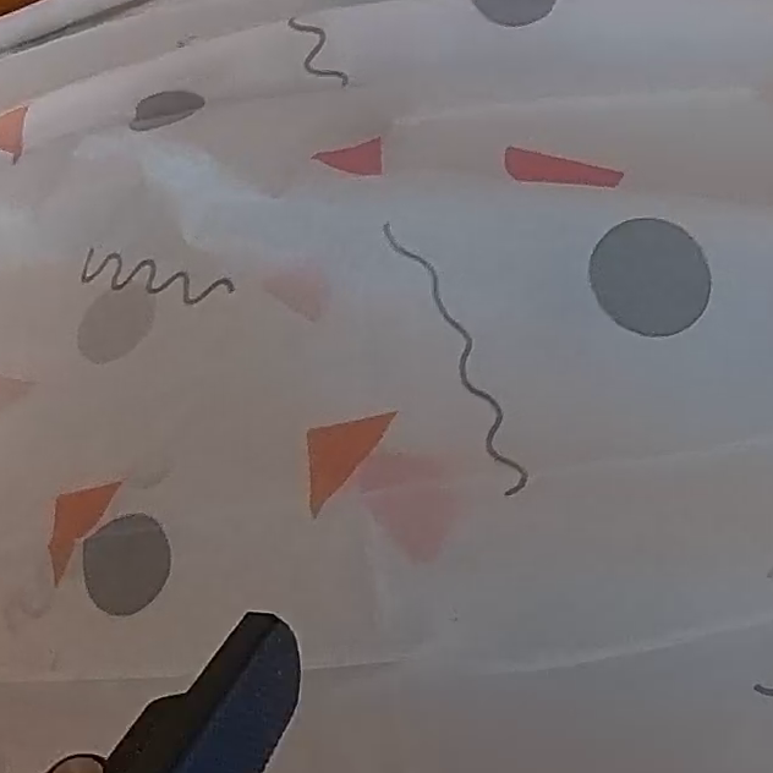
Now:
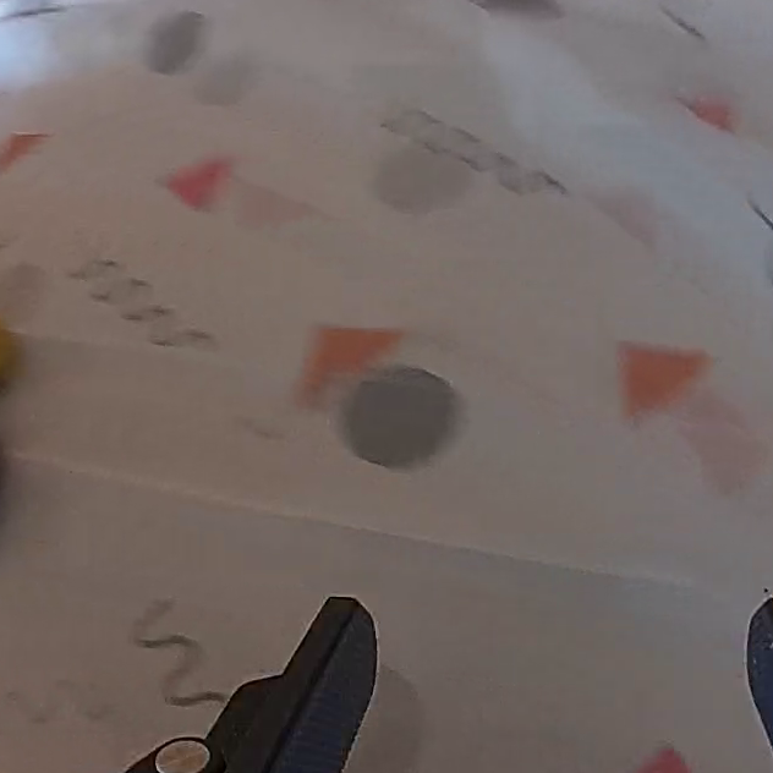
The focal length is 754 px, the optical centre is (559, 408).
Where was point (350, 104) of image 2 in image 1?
[51, 266]
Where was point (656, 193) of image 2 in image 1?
[314, 262]
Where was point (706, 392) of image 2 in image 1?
[392, 453]
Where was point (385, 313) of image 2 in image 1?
[102, 467]
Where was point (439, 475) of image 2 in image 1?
[169, 610]
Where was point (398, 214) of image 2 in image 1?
[100, 365]
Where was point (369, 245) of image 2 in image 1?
[82, 404]
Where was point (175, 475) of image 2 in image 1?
out of view
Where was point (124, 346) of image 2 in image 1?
out of view
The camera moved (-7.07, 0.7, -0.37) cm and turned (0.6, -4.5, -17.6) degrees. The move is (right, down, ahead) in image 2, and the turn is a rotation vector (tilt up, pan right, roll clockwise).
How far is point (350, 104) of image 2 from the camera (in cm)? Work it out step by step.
Match in image 1: (51, 266)
Lens distortion: too large to triangulate
Estimated depth ≈ 24.8 cm
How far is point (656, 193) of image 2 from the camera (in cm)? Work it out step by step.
Match in image 1: (314, 262)
Lens distortion: too large to triangulate
Estimated depth ≈ 22.6 cm
